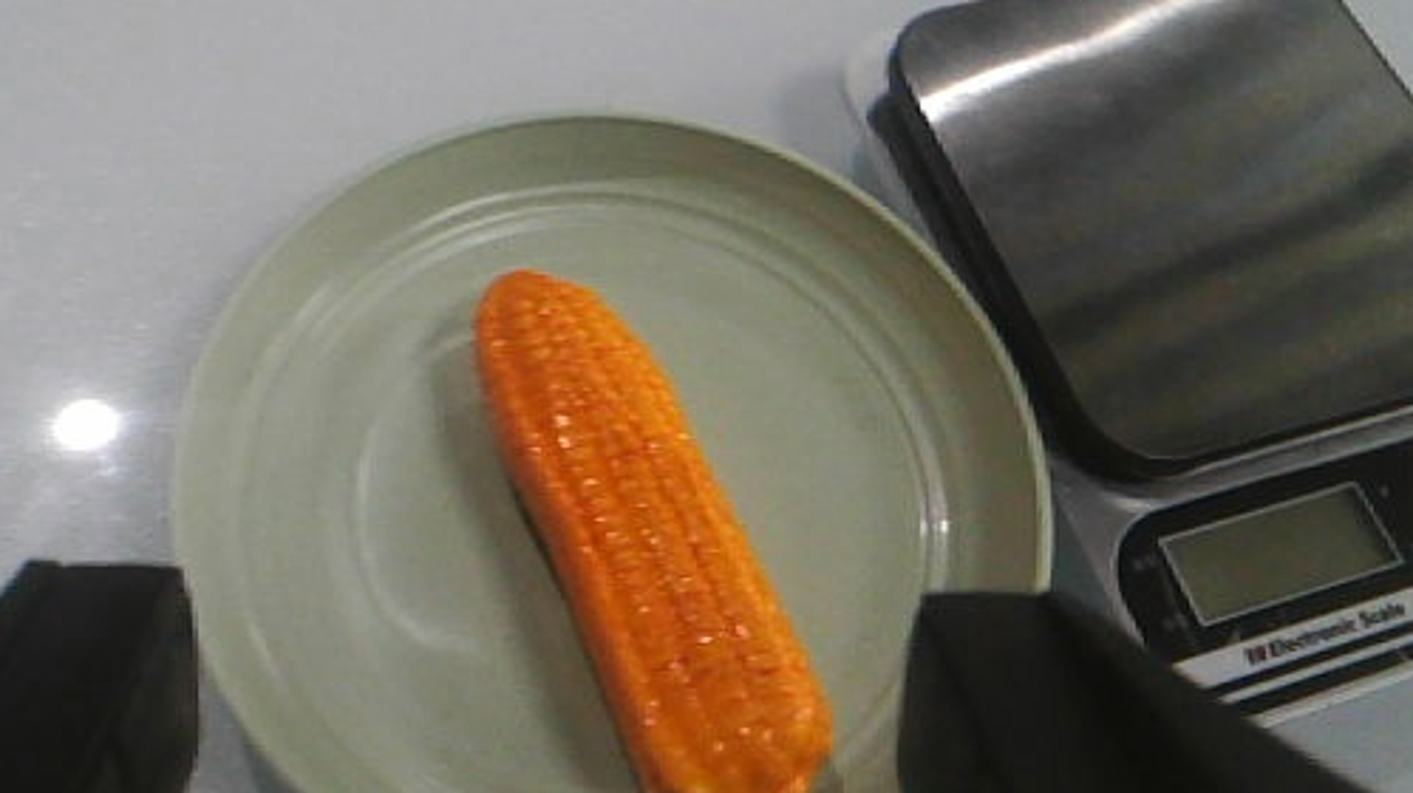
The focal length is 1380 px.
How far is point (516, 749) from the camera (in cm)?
30.0
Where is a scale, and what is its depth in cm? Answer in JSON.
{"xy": [1173, 168], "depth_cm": 35.5}
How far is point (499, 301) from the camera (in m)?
0.324
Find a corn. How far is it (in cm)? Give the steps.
Location: (709, 681)
Endpoints: (560, 582), (733, 509)
Size in pixels = √((733 - 560)² + (582 - 509)²) = 188 px
True size ≈ 4.0 cm
Distance = focal length × true size / size in pixels = 1380 × 4.0 / 188 = 29.4 cm
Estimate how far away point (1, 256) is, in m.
0.361
